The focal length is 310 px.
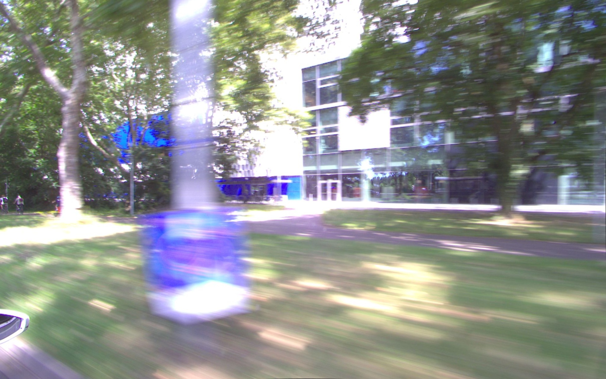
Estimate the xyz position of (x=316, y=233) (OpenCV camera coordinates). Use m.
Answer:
(0.50, 1.42, 11.87)

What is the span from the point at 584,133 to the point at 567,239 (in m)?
7.13

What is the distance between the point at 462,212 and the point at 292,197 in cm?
2023

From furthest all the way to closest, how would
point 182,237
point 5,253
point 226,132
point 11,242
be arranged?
point 226,132
point 11,242
point 5,253
point 182,237

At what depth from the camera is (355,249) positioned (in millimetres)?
7452

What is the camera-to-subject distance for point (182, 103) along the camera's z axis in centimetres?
266

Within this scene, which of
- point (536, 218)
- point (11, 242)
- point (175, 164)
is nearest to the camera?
point (11, 242)

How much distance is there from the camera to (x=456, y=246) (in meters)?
9.04

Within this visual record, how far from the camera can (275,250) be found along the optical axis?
7187 millimetres

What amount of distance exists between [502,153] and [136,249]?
56.9ft

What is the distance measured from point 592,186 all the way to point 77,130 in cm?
2344

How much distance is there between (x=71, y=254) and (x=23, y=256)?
1.21 meters

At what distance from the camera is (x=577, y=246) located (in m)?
9.00

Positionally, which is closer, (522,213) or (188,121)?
(188,121)

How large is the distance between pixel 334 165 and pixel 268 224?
3351cm

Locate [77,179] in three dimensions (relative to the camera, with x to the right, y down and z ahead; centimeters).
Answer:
(-920, -60, 1262)

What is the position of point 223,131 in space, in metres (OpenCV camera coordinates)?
(-6.68, -5.18, 26.07)

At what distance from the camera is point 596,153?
55.0 ft

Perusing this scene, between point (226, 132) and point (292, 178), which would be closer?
point (226, 132)

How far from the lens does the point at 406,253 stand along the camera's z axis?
6.85m

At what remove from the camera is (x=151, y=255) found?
638 centimetres

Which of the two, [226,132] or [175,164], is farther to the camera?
[226,132]

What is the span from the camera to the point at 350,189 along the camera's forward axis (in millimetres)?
49463
